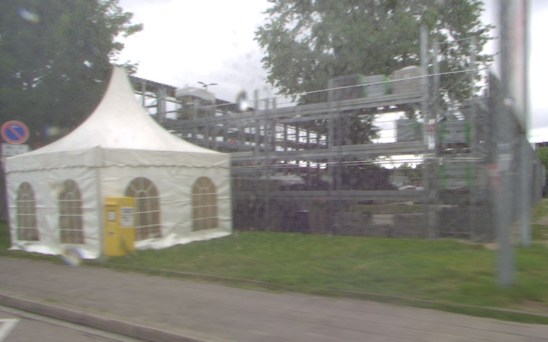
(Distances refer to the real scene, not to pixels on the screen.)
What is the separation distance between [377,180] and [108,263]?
6.73m

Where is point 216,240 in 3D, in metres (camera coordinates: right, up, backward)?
(-1.53, -1.82, -11.62)

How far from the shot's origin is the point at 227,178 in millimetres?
12586

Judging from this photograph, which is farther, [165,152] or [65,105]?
[65,105]

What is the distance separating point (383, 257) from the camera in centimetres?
807

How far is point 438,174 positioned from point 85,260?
370 inches

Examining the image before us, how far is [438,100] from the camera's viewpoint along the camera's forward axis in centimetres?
1220

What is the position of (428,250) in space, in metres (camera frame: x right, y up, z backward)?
(3.29, -1.62, -8.73)

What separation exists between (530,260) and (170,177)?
8.22 metres

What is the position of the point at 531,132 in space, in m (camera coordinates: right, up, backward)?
(5.53, 0.80, -8.70)

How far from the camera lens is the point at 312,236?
11286mm

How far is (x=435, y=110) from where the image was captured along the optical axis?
11.9 meters

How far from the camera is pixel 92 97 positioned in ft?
51.2

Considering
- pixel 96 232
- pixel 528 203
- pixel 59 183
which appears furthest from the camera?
pixel 59 183

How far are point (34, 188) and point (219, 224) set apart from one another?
4575 millimetres

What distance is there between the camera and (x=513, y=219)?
5.23 meters

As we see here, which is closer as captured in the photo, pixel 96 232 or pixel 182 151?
pixel 96 232

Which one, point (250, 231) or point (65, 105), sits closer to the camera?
point (250, 231)

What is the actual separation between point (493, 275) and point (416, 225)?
4.77m

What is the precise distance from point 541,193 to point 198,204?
4174 centimetres

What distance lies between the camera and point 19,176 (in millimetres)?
11496

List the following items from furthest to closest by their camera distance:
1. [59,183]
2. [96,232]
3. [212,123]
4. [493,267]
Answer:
[212,123] > [59,183] > [96,232] > [493,267]

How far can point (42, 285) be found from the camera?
24.7ft
